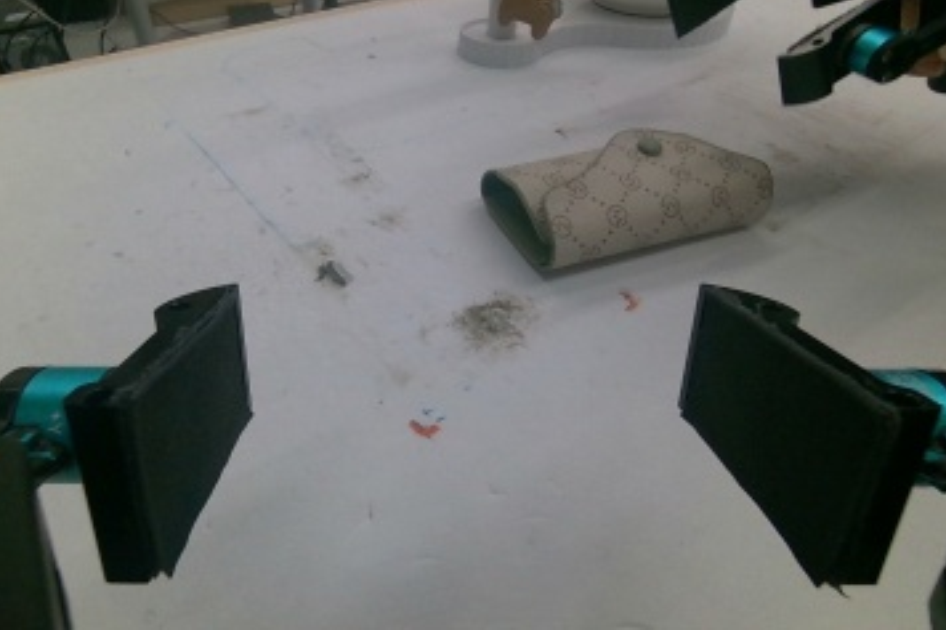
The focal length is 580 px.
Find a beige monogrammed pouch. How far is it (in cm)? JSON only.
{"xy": [655, 190], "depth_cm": 22.9}
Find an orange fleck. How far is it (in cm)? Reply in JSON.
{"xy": [423, 431], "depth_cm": 17.7}
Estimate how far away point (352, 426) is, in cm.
17.9
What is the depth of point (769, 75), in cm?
38.8
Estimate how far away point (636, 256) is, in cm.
24.3
